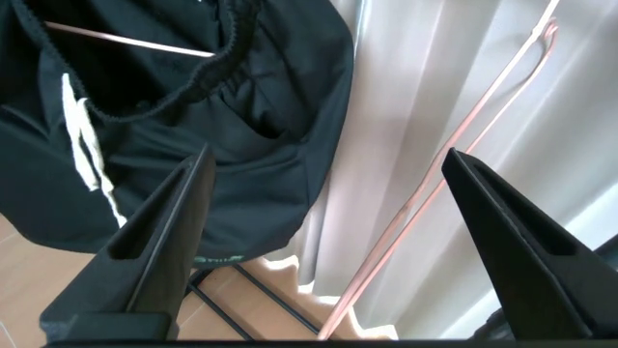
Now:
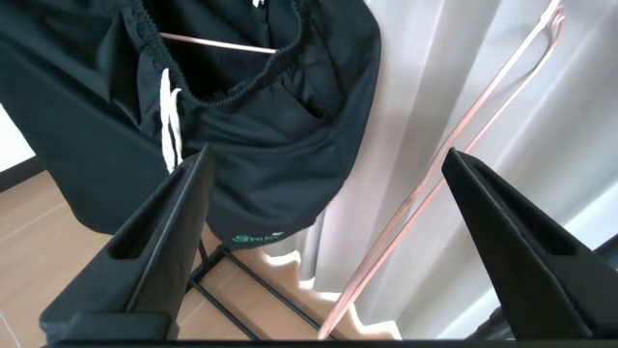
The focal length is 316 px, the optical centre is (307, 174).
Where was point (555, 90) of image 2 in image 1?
[551, 96]
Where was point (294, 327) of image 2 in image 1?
[293, 330]
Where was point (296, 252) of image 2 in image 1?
[295, 257]
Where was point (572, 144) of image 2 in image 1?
[567, 149]
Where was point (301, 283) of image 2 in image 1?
[300, 288]
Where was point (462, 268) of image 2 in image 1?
[462, 270]
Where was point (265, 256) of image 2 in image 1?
[263, 260]
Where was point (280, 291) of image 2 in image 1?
[279, 295]
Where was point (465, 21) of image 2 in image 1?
[463, 29]
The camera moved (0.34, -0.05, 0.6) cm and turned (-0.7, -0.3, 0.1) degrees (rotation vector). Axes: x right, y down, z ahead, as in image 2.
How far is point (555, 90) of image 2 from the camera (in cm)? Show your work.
Same point in image 1: (551, 96)
Lens distortion: small
Without the rotation = (551, 96) rotated by (0.7, 0.3, -0.1) degrees = (554, 91)
Parallax in x = 554 − 555 = -1 px, too small to triangulate
Depth by eye ≈ 40.1 cm
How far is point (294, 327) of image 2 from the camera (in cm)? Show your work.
Same point in image 1: (293, 330)
Lens distortion: small
Without the rotation = (293, 330) rotated by (0.7, 0.3, -0.1) degrees = (295, 325)
Parallax in y = 325 − 327 = -2 px, too small to triangulate
Depth by eye ≈ 109.6 cm
